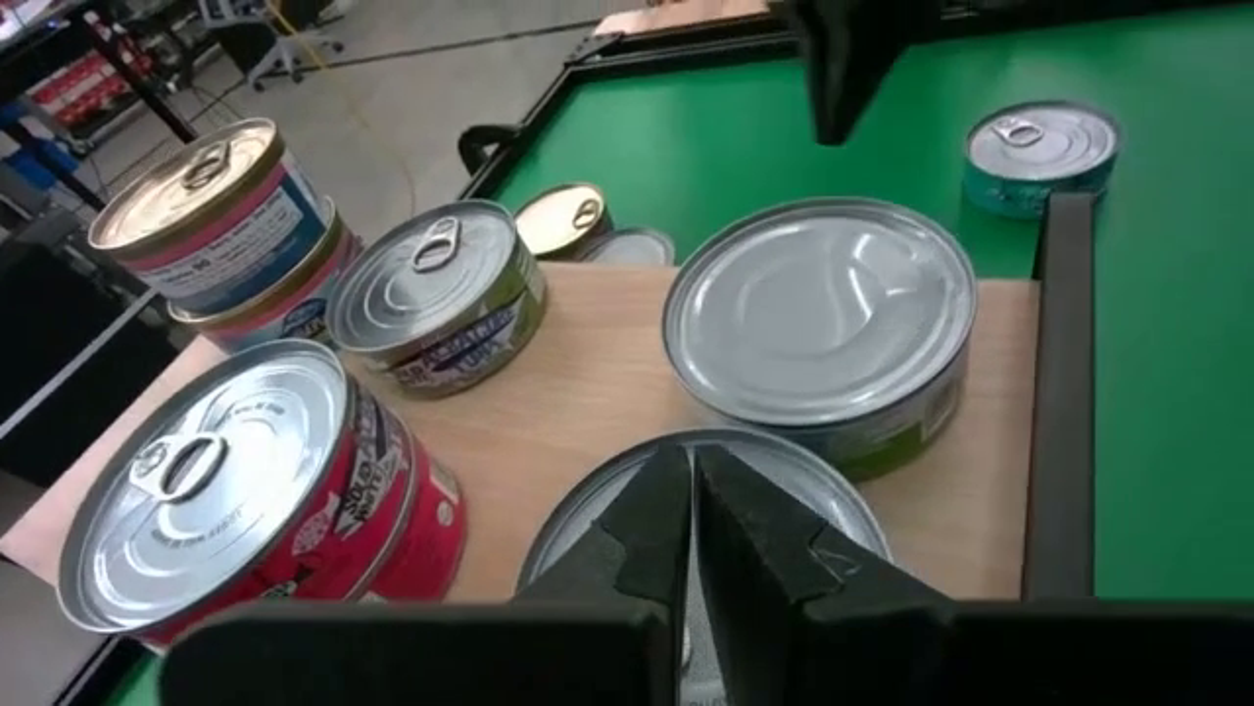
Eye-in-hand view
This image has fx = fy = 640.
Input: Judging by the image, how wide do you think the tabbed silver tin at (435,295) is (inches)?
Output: 3.0 in
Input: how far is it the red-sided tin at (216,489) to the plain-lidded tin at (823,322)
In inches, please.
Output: 6.6 in
